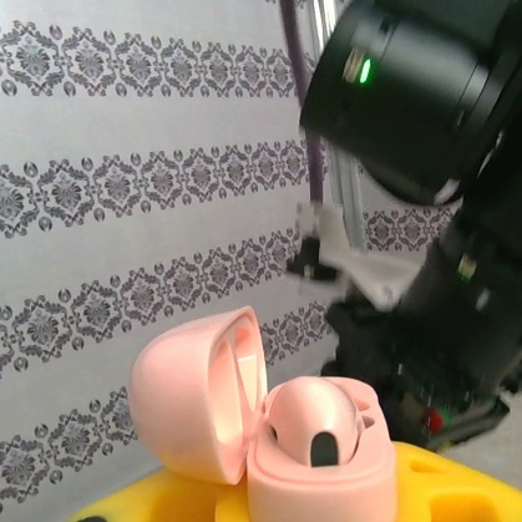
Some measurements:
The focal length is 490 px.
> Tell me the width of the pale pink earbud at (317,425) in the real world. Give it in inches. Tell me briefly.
0.5 in
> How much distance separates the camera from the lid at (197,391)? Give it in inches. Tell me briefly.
Roughly 2.5 in from the viewpoint.
